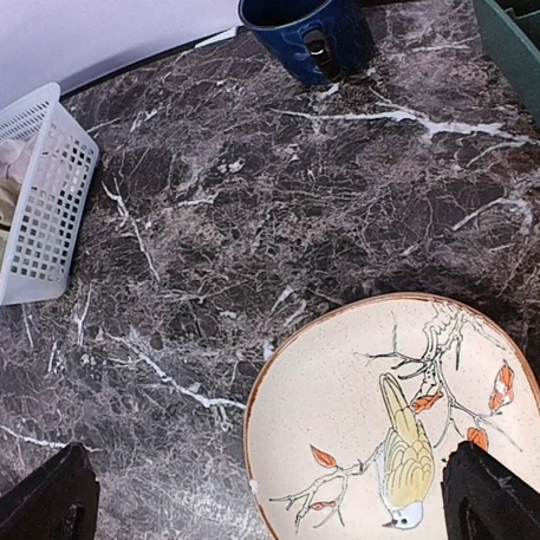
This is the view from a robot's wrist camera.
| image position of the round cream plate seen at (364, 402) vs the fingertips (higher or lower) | higher |
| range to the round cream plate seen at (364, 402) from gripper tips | 16.9 cm |
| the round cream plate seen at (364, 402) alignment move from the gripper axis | 6.1 cm right and 8.9 cm down |
